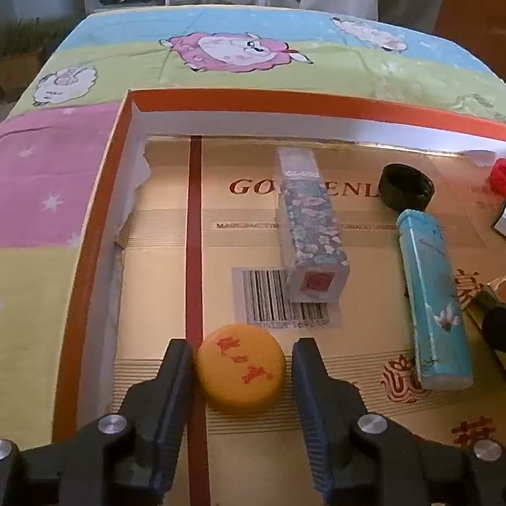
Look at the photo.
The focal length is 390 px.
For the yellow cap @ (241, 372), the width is three centimetres.
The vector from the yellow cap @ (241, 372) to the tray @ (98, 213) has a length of eight centimetres.
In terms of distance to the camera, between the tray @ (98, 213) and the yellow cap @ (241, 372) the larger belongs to the tray.
